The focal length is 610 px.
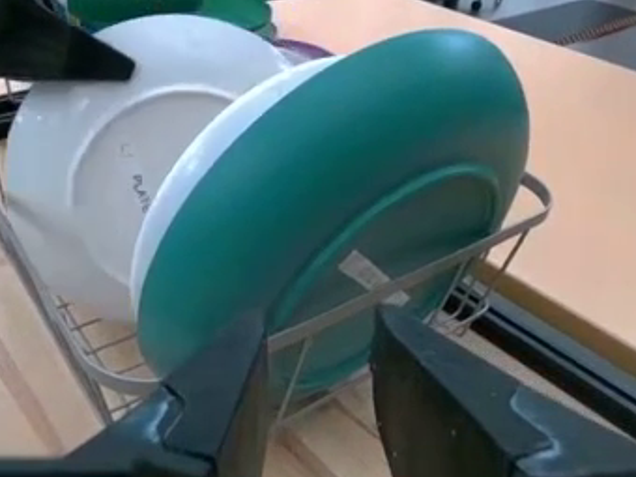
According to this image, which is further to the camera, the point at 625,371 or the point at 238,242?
the point at 625,371

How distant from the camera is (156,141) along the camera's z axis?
33.3 centimetres

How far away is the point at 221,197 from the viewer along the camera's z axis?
0.238 m

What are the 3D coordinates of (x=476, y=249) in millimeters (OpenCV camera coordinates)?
(88, 6, 352)

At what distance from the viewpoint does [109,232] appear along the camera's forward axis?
0.333 m

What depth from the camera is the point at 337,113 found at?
23.8cm

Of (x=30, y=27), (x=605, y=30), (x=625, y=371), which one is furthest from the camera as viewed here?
(x=605, y=30)

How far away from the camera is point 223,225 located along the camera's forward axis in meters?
0.241

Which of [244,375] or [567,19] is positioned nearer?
[244,375]

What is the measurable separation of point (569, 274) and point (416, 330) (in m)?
0.531

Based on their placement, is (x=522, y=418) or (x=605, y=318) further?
(x=605, y=318)

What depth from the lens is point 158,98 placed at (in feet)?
1.094

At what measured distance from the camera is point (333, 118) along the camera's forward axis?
9.37 inches

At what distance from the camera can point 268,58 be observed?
13.69 inches

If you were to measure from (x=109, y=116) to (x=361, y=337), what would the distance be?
192 millimetres

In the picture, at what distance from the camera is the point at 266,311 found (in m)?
0.267

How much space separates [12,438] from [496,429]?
1.229 ft

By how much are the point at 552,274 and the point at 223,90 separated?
0.379m

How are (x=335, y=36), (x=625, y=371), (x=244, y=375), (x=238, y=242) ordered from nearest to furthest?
(x=244, y=375), (x=238, y=242), (x=625, y=371), (x=335, y=36)

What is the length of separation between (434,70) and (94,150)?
0.622 feet

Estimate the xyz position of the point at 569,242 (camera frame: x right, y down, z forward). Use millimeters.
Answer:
(249, 4, 628)

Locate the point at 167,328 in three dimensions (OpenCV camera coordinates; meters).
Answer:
(-0.067, 0.040, 0.264)

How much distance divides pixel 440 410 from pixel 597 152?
31.97 inches
